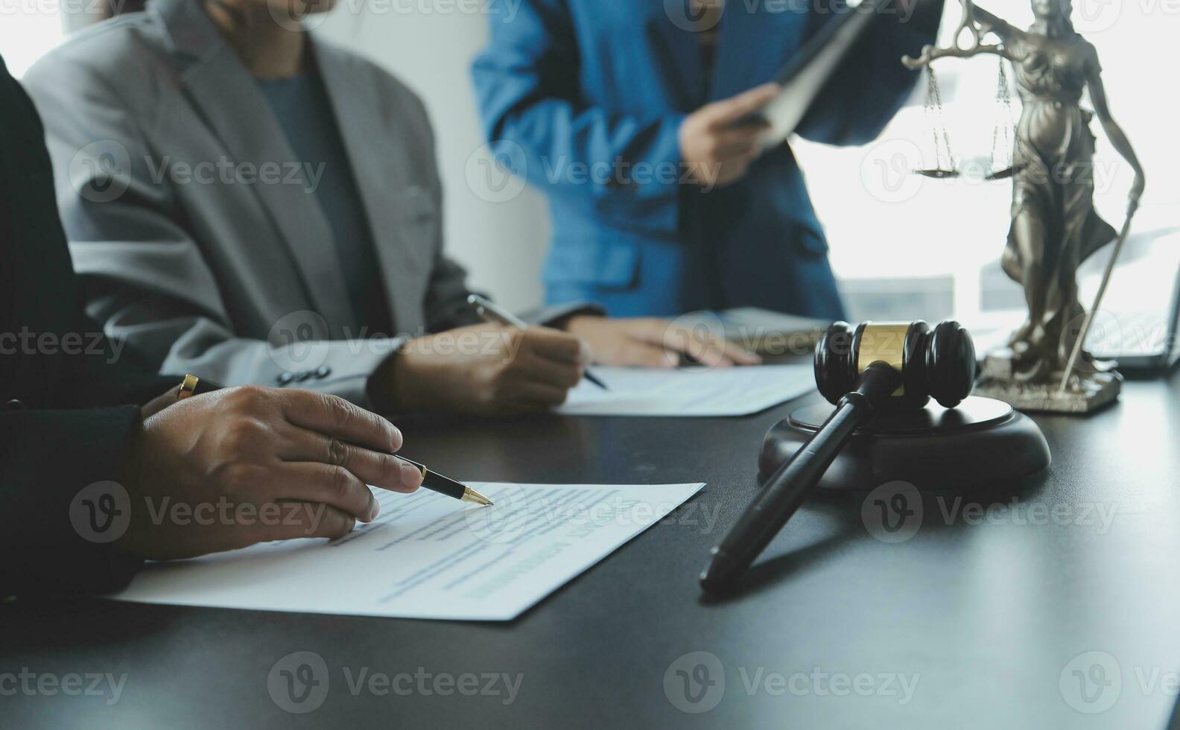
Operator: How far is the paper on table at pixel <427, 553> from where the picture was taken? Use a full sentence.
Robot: The camera sees the paper on table at pixel <427, 553> at a depth of 52.5 cm.
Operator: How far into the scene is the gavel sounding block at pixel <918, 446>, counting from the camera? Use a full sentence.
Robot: In camera coordinates, the gavel sounding block at pixel <918, 446> has a depth of 56.3 cm.
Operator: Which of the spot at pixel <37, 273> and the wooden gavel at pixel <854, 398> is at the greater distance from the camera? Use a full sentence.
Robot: Of the spot at pixel <37, 273> and the wooden gavel at pixel <854, 398>, the more distant from the viewpoint is the spot at pixel <37, 273>.
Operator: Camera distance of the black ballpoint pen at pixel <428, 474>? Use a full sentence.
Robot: Along the camera's viewing axis, the black ballpoint pen at pixel <428, 474> is 57.7 cm out.
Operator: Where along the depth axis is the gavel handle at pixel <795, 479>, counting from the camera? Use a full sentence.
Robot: The estimated depth of the gavel handle at pixel <795, 479> from the camera is 50.5 cm.
